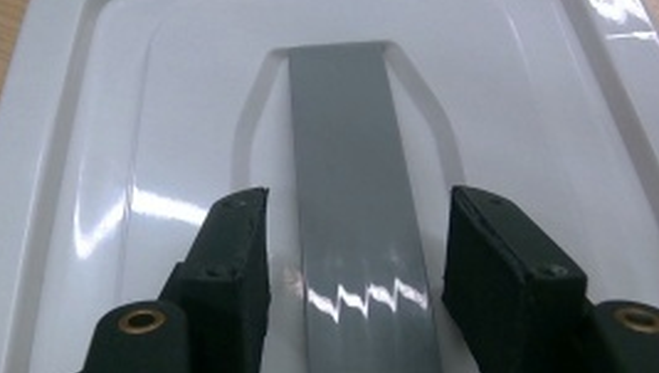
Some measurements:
1. Now determine: the spot at (164, 100) or the spot at (470, 297), which is farther from the camera?
The spot at (164, 100)
2. Which is further into the scene, the spot at (154, 107) or the spot at (11, 23)?
The spot at (11, 23)
3. I'd like the distance from the camera to the spot at (45, 221). Roughly is fine.
About 5in
4. What's the camera depth reading for the spot at (509, 45)? Roughly is fine.
About 6in
5. Does the spot at (265, 174) lie beyond 2in of the camera?
Yes
6. Estimate, in the real 3D scene, the distance from the spot at (470, 297) to the spot at (11, 23). Roughly is fine.
About 6in
